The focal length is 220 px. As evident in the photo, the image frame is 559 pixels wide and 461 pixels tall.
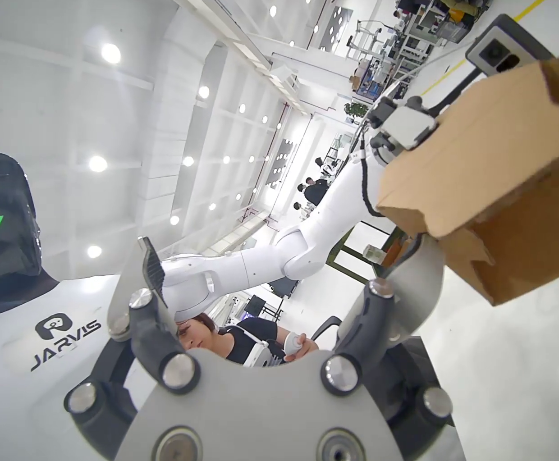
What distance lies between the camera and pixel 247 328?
89.2cm

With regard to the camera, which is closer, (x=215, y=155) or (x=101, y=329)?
(x=101, y=329)

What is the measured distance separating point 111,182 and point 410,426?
4970mm

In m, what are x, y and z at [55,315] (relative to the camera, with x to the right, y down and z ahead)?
(-0.260, 0.099, 0.222)

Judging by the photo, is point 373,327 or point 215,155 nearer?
point 373,327

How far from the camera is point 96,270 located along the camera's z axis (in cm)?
416.1

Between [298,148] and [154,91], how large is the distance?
403.5 centimetres

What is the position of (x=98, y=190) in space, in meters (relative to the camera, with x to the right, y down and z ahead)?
(-3.307, -0.726, 3.617)

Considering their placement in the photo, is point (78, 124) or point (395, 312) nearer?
point (395, 312)

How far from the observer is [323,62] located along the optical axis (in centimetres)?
427.9

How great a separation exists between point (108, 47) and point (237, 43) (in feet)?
8.424

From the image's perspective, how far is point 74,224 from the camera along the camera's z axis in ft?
11.511

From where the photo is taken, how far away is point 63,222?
11.014ft

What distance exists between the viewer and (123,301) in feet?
0.259

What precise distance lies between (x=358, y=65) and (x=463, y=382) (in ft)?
17.556

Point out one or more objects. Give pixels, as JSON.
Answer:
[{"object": "carton", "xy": [484, 175]}]

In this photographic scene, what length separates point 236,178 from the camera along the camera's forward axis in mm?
6228

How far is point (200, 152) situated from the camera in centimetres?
486.8
